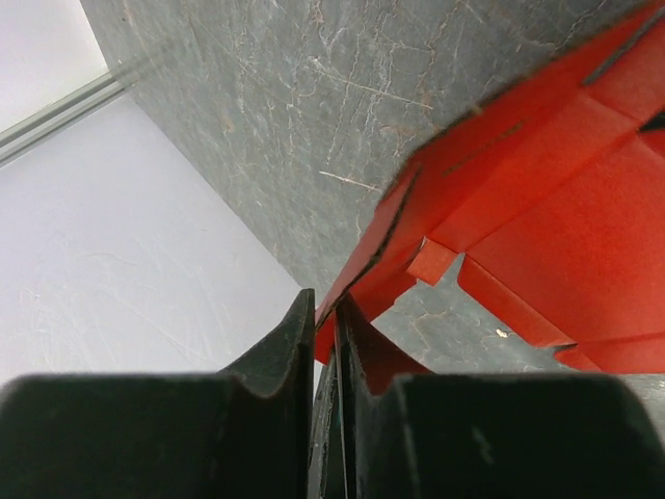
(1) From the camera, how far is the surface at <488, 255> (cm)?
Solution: It's 21.4 centimeters away.
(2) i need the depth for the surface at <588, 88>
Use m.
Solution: Maybe 0.121 meters.
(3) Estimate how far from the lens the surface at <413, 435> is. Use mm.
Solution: Somewhere near 34 millimeters.
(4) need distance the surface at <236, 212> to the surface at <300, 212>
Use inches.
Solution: roughly 9.6 inches
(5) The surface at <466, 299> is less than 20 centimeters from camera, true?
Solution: no
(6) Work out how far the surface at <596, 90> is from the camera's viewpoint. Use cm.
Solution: Its depth is about 12.0 centimeters.
